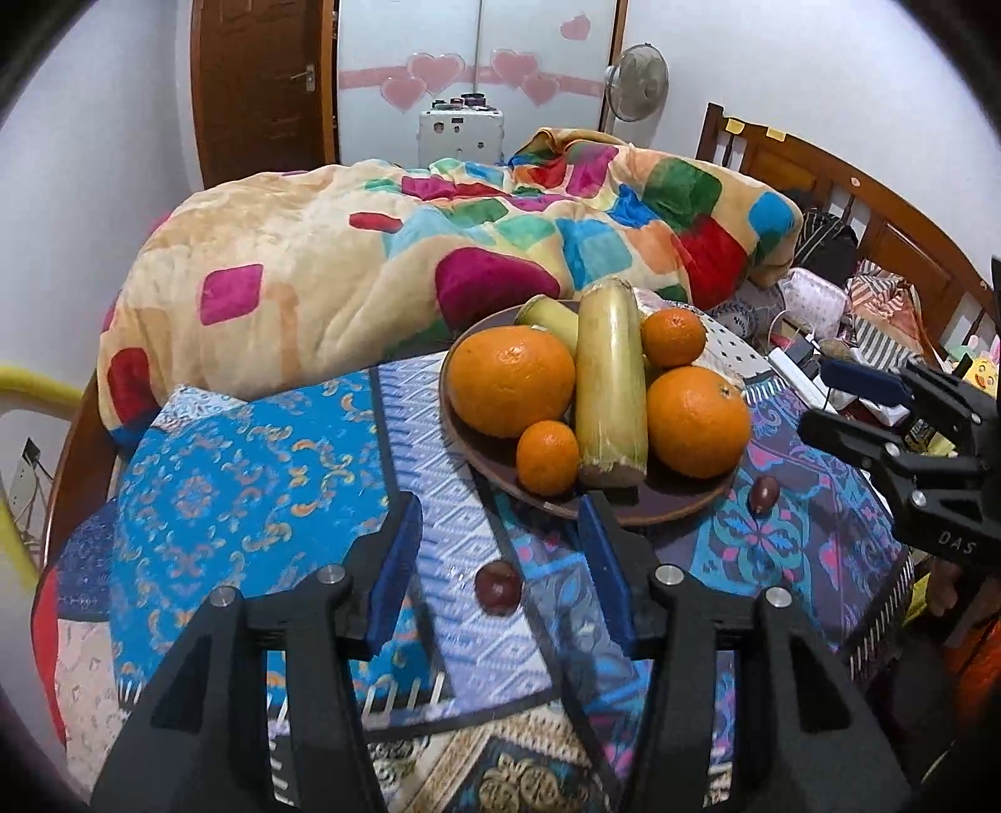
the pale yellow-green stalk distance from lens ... 17.8 cm
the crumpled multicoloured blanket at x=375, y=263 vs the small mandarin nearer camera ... The small mandarin
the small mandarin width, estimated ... 2.8 cm
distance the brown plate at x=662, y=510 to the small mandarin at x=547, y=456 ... 6.5 cm
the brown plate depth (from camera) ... 16.7 cm
